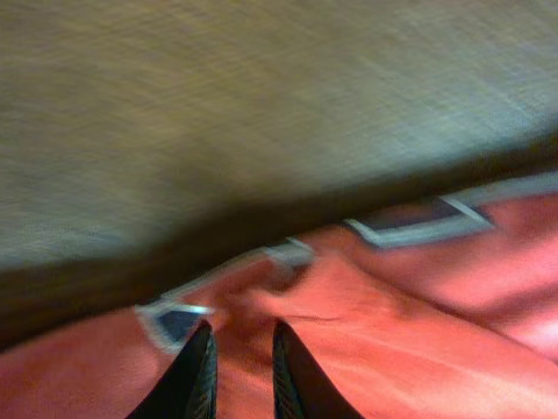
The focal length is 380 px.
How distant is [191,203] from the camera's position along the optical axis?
0.351ft

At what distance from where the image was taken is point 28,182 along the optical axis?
9.9 centimetres

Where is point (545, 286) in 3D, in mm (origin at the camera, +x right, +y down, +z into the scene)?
(85, 25, 127)

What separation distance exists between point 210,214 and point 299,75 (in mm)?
46

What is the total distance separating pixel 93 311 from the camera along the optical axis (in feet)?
0.371

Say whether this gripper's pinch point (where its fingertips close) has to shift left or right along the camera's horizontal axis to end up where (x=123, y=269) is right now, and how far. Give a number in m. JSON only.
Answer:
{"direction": "left", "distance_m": 0.038}

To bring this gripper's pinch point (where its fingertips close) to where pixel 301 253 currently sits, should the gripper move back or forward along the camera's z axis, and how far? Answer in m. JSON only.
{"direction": "forward", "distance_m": 0.020}

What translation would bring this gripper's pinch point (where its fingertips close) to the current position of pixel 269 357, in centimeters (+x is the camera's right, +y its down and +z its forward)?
(0.6, 1.4, 2.7)

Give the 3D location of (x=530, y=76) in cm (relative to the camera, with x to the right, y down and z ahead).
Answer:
(6.9, -3.7, 10.9)

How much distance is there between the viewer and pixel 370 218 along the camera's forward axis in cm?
11.8

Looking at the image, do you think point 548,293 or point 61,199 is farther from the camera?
point 548,293

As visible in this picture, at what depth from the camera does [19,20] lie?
88 millimetres

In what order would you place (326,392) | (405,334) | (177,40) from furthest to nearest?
(405,334) → (177,40) → (326,392)

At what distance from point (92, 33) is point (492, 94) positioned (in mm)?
108

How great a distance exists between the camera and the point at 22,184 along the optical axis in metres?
0.099

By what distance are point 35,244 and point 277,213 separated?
0.071m

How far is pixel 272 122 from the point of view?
10.4cm

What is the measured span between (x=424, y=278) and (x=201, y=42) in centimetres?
9.7

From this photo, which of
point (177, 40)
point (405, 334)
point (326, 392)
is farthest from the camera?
point (405, 334)

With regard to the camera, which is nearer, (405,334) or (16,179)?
(16,179)

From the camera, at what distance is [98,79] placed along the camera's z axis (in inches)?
3.71

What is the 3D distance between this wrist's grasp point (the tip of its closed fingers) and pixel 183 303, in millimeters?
29

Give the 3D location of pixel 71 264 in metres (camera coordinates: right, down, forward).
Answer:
(-0.062, 0.017, 0.108)

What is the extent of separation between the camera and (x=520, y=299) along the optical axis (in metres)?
0.128

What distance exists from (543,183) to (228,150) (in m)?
0.095
